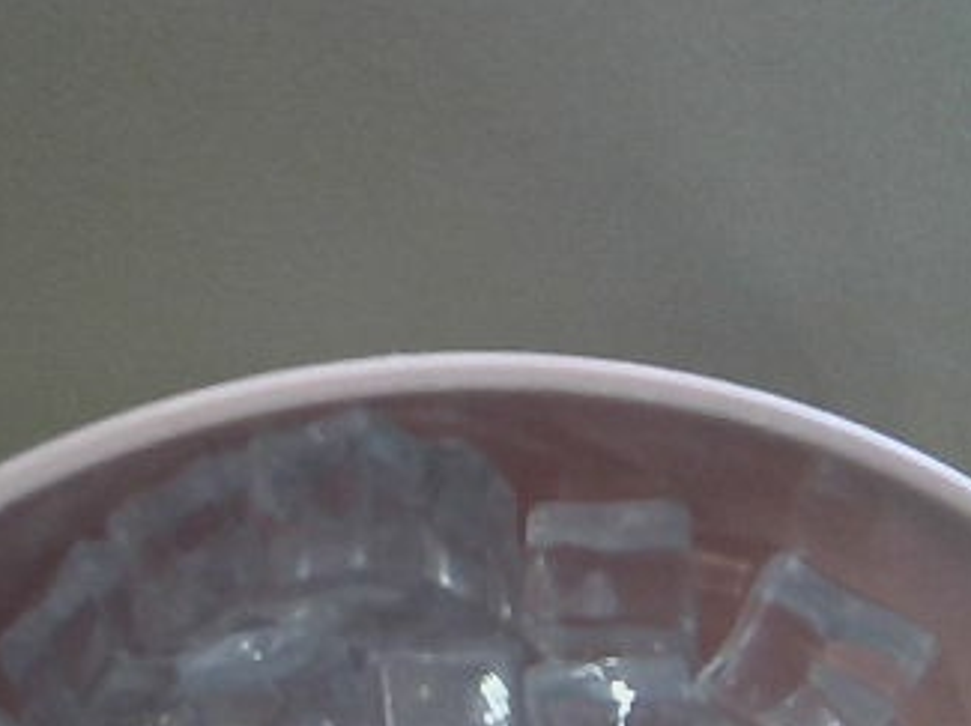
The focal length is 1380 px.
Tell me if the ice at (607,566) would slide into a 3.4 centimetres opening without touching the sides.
yes
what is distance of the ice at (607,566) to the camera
approximately 7.1 inches
